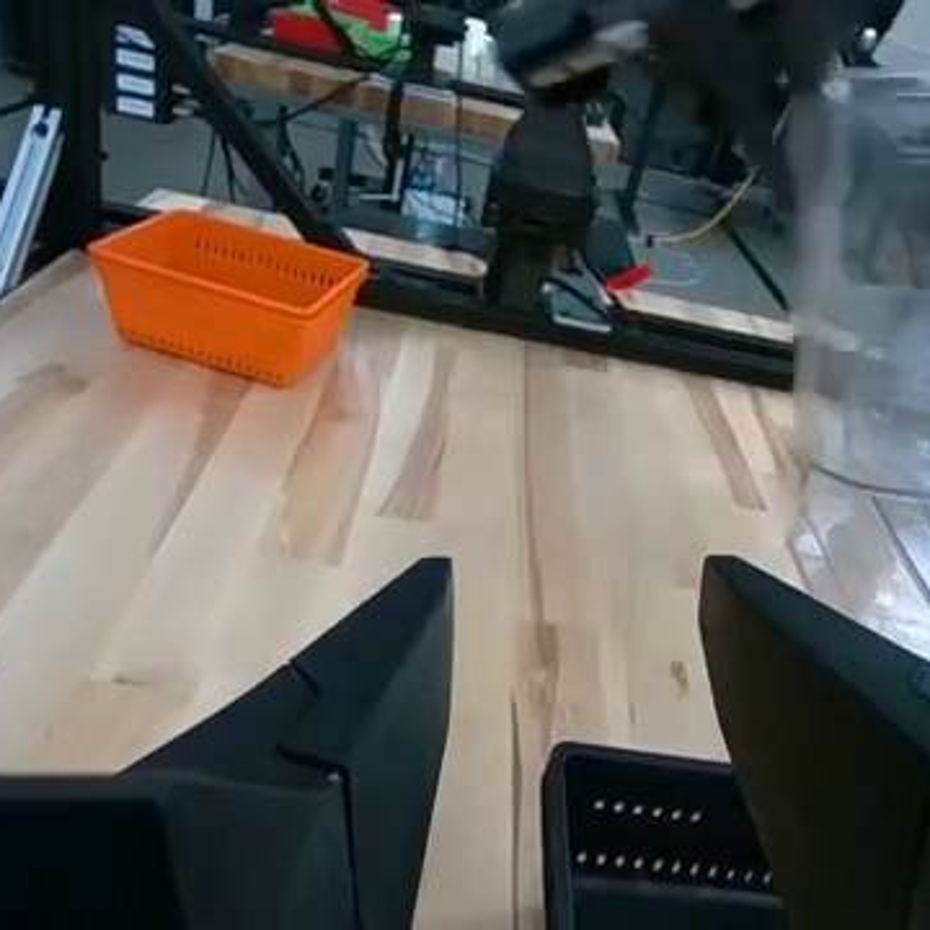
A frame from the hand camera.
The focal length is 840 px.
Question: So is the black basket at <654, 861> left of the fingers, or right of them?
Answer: Right.

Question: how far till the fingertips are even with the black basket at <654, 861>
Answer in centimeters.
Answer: About 12.9 centimeters.

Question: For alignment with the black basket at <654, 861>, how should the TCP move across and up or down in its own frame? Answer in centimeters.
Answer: 3.6 centimeters right; 17.7 centimeters down.

